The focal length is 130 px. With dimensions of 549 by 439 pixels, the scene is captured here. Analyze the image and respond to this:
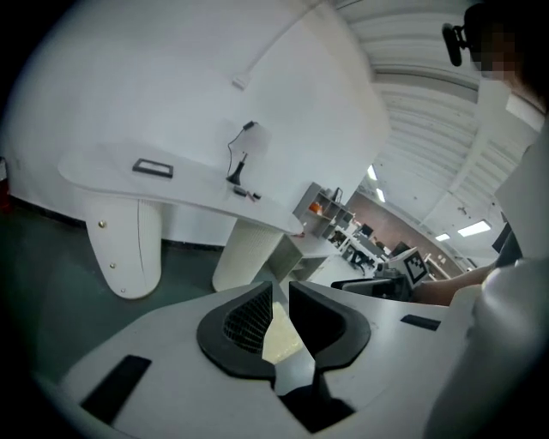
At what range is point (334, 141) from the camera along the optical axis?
1103 millimetres

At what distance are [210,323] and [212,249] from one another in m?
1.254

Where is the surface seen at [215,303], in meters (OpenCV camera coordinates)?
(-0.039, 0.054, 0.070)

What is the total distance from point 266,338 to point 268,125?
1180 millimetres

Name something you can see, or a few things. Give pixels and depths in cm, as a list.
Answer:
- stool (279, 336): 43.8 cm

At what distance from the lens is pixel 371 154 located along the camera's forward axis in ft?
4.975

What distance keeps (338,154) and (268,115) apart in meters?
0.866

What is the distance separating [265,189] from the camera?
1066mm

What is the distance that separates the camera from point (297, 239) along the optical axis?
138.9cm

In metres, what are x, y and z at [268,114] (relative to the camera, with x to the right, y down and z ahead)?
(-0.052, -0.707, 0.731)

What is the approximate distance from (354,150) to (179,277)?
83.55 inches

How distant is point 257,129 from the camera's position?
1.955 feet

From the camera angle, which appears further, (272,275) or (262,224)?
(272,275)

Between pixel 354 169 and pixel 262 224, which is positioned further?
pixel 354 169

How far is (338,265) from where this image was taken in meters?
3.188

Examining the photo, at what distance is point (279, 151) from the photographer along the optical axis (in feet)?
3.042

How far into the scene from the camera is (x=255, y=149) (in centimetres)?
62.9

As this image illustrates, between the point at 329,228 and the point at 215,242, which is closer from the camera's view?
the point at 215,242
